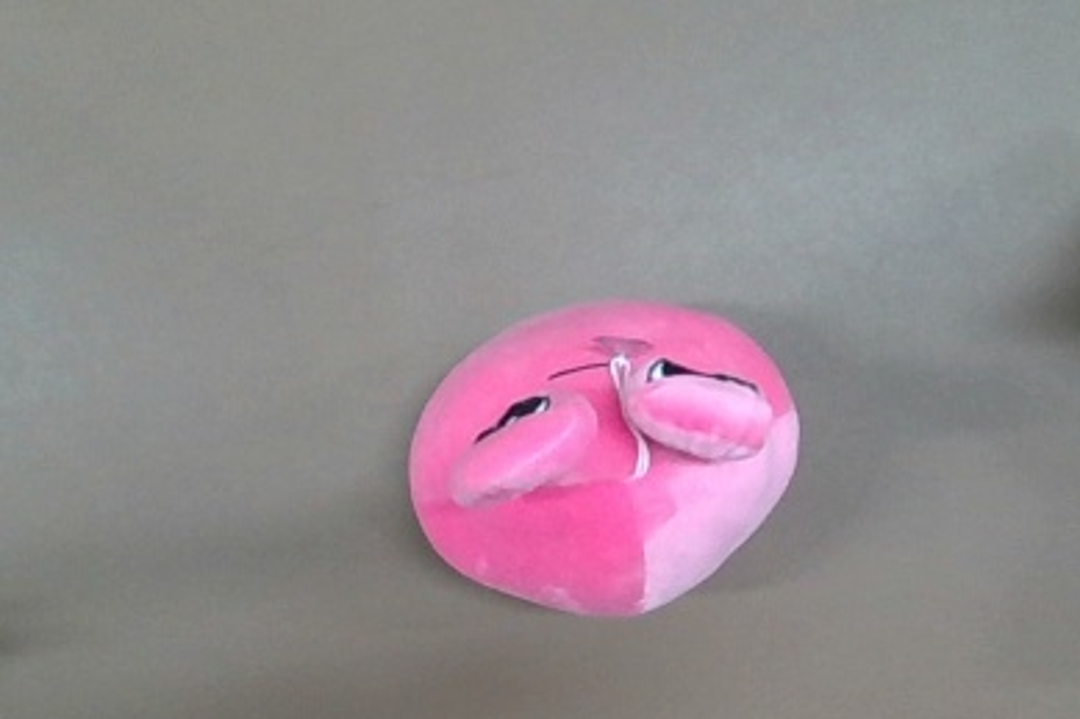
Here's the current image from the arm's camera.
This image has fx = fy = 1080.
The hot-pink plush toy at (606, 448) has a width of seventeen centimetres.
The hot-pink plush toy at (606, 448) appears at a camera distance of forty-four centimetres.
